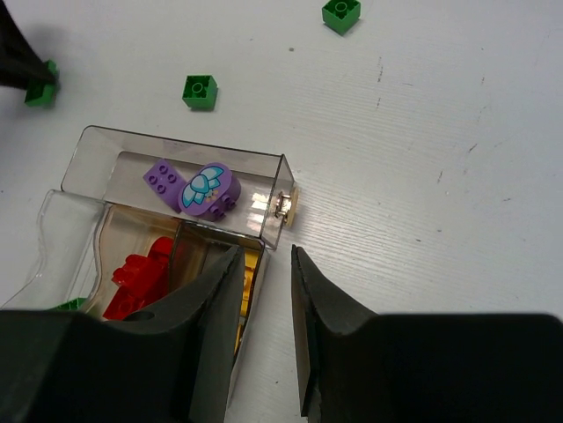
Q: To slide the small metal latch at 286,206 horizontally in the image until it touches the purple brick at 167,182, which way does the small metal latch at 286,206 move, right or left?
1) right
2) left
A: 2) left
Q: Which would be the incorrect pick if the instruction was 'take the one on the left in this view', the small metal latch at 286,206 or the purple brick at 167,182?
1) the small metal latch
2) the purple brick
A: 1) the small metal latch
